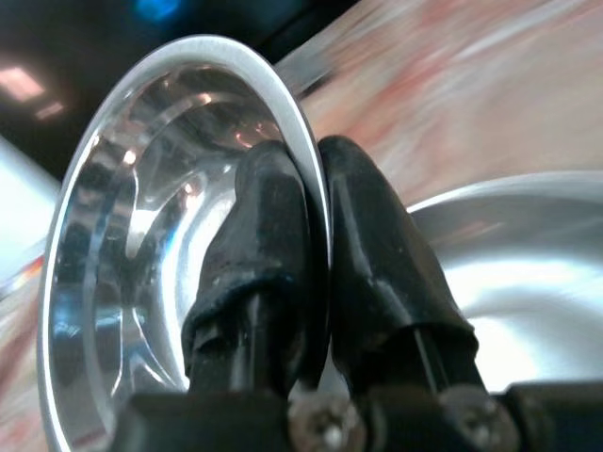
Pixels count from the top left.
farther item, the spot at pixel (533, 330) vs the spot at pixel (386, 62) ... the spot at pixel (386, 62)
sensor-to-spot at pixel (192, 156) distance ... 154 mm
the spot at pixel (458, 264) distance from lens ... 169 mm
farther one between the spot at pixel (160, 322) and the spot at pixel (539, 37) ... the spot at pixel (539, 37)
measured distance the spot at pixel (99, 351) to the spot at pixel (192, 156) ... 92 mm
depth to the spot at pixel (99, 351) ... 162 mm
